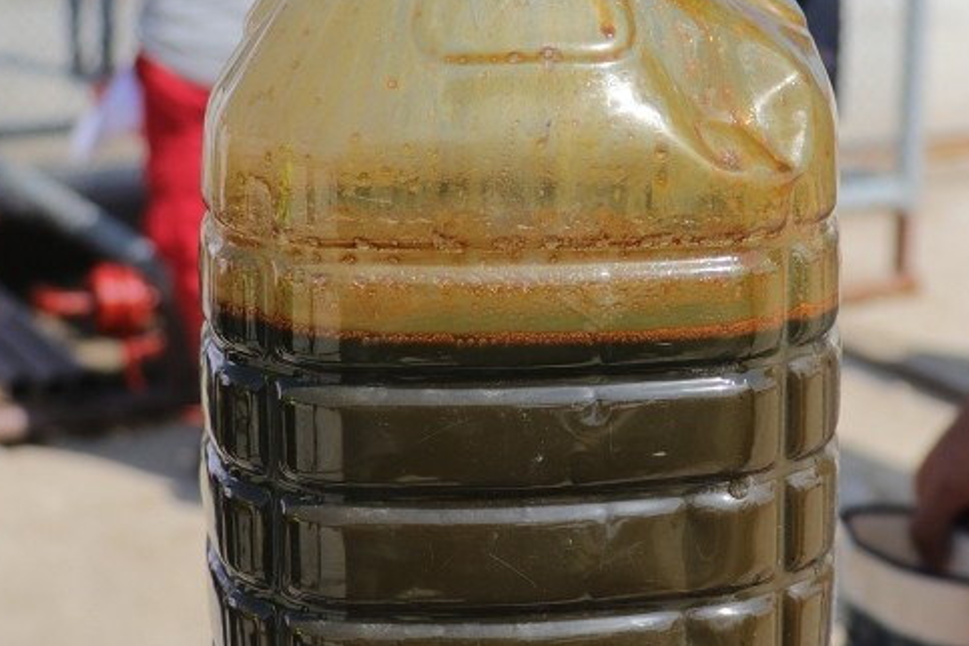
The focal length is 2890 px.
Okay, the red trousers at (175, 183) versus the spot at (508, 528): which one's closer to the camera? the spot at (508, 528)
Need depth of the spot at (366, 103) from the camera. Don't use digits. one hundred seventy-one centimetres
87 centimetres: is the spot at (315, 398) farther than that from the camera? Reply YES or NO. YES
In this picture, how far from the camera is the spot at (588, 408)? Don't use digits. one hundred seventy-one centimetres
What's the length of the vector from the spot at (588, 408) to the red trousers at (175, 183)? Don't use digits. two hundred sixty-one centimetres
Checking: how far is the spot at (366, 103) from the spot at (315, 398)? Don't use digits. eighteen centimetres
